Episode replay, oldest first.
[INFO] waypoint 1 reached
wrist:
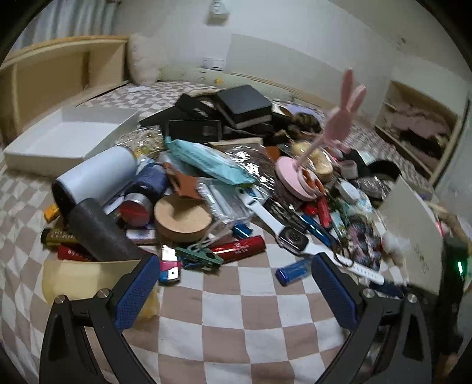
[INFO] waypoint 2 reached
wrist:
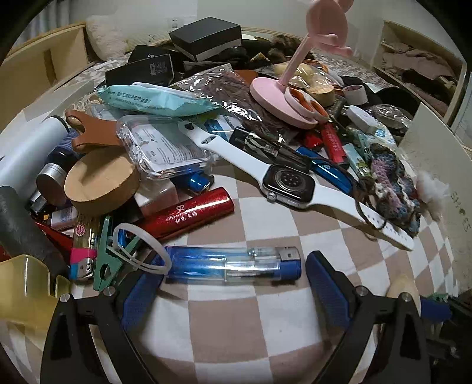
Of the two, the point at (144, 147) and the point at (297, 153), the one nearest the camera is the point at (144, 147).
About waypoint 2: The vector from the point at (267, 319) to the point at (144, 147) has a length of 14.1 centimeters.
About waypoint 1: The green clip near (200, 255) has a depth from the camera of 18.1 centimeters.
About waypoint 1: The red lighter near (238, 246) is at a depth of 21.3 centimeters.
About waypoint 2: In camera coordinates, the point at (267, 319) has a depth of 8.6 centimeters.
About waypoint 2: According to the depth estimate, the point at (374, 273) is 10.1 centimeters from the camera.
